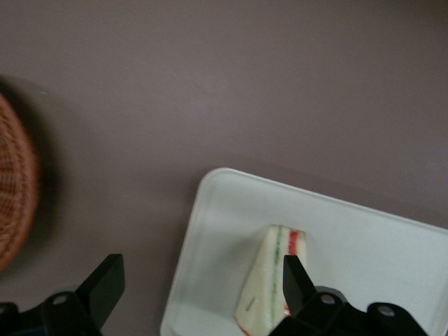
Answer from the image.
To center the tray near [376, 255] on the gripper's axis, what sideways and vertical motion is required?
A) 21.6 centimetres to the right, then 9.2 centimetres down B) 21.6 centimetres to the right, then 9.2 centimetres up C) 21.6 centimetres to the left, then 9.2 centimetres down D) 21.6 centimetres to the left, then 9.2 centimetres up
A) 21.6 centimetres to the right, then 9.2 centimetres down
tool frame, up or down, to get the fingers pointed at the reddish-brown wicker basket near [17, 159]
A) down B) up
B) up
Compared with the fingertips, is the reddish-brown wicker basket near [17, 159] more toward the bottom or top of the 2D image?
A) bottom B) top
B) top
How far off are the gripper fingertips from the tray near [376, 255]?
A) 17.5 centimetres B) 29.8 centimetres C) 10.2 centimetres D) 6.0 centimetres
B) 29.8 centimetres
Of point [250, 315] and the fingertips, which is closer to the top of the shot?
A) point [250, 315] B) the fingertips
B) the fingertips
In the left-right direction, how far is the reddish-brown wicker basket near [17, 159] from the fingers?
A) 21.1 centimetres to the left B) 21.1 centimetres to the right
A) 21.1 centimetres to the left
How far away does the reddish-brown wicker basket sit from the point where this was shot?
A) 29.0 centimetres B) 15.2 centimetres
A) 29.0 centimetres
